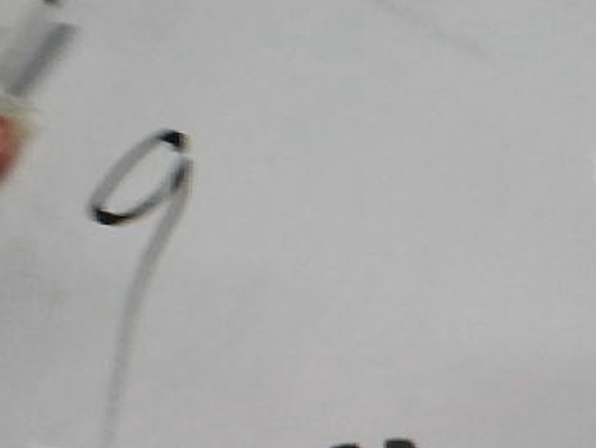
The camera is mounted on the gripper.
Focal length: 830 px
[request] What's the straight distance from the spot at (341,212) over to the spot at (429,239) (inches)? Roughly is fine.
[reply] 1 inch
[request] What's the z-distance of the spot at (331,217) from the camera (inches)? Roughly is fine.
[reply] 10 inches
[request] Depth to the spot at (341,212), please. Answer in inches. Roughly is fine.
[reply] 10 inches
